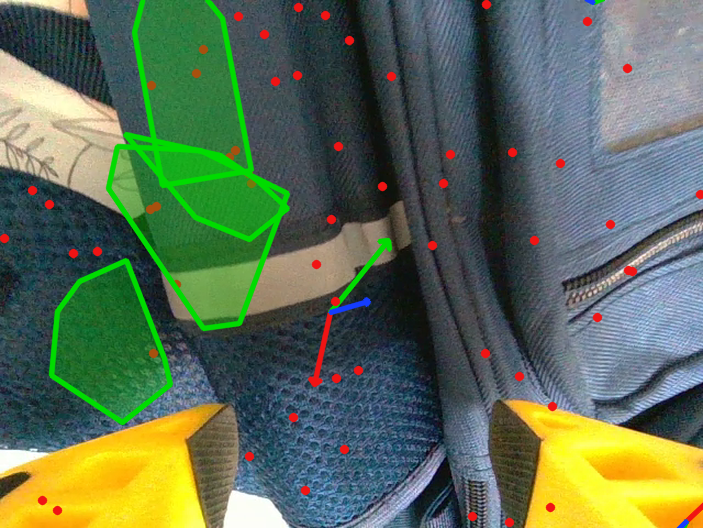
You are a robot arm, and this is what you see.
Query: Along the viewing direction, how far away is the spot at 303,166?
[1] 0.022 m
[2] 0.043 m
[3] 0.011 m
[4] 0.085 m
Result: [4] 0.085 m
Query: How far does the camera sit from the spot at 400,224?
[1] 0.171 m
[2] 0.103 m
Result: [2] 0.103 m
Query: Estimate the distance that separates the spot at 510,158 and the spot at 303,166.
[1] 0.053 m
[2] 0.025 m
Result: [1] 0.053 m
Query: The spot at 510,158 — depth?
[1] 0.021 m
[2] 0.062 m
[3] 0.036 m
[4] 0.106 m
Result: [4] 0.106 m
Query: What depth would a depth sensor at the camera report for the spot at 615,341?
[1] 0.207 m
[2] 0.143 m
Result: [2] 0.143 m
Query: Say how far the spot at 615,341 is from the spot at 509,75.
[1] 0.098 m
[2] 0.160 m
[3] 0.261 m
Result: [1] 0.098 m
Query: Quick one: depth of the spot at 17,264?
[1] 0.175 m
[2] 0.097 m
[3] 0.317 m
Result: [2] 0.097 m
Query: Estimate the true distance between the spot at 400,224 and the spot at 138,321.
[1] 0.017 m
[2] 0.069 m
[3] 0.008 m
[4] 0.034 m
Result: [2] 0.069 m
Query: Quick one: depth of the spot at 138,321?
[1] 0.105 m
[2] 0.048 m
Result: [1] 0.105 m
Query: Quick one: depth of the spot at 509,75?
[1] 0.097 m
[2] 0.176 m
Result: [1] 0.097 m
